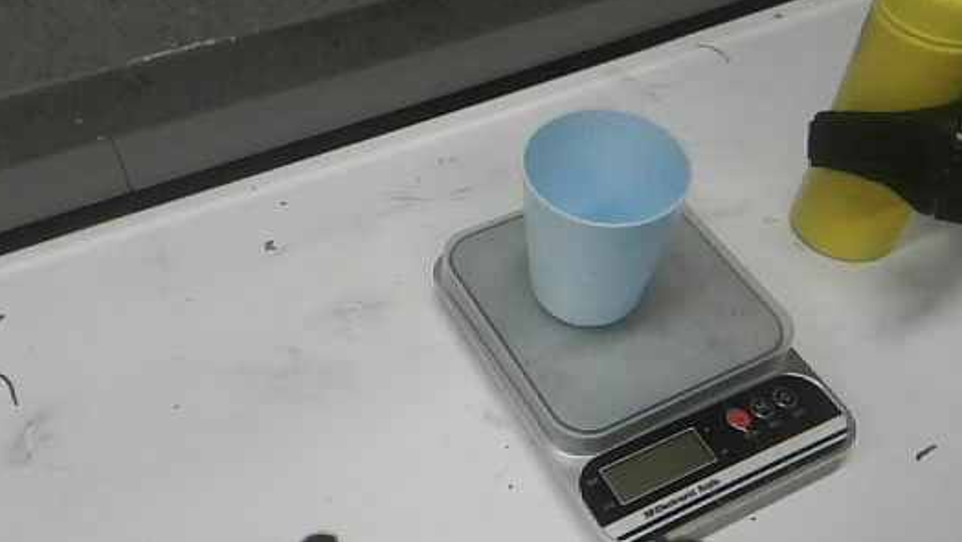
In standard image coordinates, where y grows downward, which of the bottle at x=926, y=46 or the cup has the larger y value?
A. the bottle B. the cup
-> B
Nudge the cup a little leftward in the picture: are the bottle at x=926, y=46 and the cup then closer together or further apart?
A. closer together B. further apart
-> B
Within the frame, could more equal-width items be lined up side by side to the right of the bottle at x=926, y=46 than to its left?
A. no B. yes
-> A
